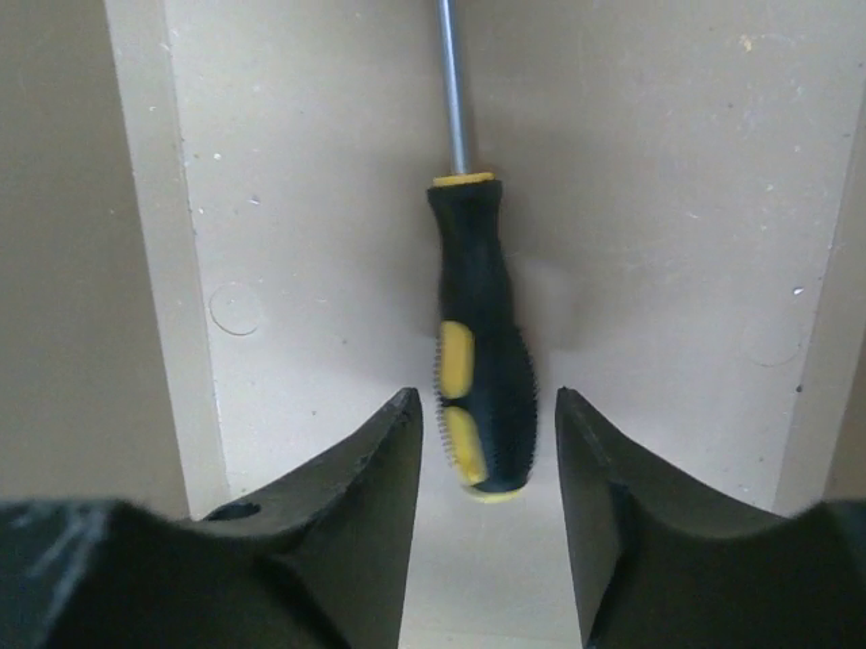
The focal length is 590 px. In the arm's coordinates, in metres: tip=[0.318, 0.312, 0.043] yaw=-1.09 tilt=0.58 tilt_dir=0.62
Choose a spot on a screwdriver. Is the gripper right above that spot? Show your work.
Screwdriver: pixel (485, 375)
Where the gripper would land: (491, 399)
Offset right in the image ≈ -0.001 m
Offset up in the image ≈ 0.006 m
Image right, in the arm's axes = (cos(yaw), sin(yaw)) = (cos(-1.09), sin(-1.09)) = (0.462, -0.887)
Image up, in the arm's axes = (-sin(yaw), cos(yaw)) = (0.887, 0.462)
Move = offset right × image right + offset up × image up = -0.001 × (0.462, -0.887) + 0.006 × (0.887, 0.462) = (0.005, 0.004) m
Target = tip + move = (0.318, 0.312) + (0.005, 0.004) = (0.323, 0.316) m
Length of the move = √(0.005² + 0.004²) = 0.006 m
Lined up (within 0.02 m)? 0.006 < 0.02, so yes
